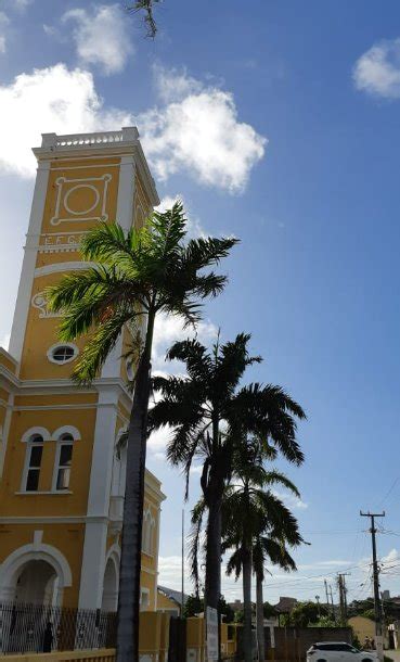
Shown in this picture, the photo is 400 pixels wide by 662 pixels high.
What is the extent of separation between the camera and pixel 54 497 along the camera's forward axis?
23.1 metres

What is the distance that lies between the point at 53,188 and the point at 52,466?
12791mm

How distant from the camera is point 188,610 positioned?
5634 cm

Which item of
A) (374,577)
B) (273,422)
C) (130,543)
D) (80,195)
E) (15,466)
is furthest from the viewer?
(374,577)

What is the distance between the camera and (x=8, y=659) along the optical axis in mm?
11609

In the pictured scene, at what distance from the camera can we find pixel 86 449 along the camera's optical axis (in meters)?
23.7

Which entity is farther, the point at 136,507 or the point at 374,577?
the point at 374,577

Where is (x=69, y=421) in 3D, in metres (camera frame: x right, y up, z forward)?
(-4.83, -3.36, 24.31)

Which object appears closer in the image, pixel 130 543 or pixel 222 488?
pixel 130 543

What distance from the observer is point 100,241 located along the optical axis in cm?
1592

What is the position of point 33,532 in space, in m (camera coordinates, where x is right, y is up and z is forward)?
(-5.77, -6.95, 22.62)

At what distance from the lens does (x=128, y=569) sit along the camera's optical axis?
13219 millimetres

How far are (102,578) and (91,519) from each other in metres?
1.95

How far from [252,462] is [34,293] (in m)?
12.5

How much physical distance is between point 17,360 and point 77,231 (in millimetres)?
6210

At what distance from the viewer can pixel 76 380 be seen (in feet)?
57.6

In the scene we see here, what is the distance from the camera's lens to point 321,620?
63.9 metres

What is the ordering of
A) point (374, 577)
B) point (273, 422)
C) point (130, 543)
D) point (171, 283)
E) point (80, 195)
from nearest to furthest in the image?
point (130, 543), point (171, 283), point (273, 422), point (80, 195), point (374, 577)

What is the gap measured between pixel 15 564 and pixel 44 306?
10.0 meters

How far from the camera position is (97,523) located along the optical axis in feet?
72.8

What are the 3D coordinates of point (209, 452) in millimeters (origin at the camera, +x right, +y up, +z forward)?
(288, -3572, 19359)

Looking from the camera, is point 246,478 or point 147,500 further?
point 147,500

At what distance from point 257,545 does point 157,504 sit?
5.75 meters
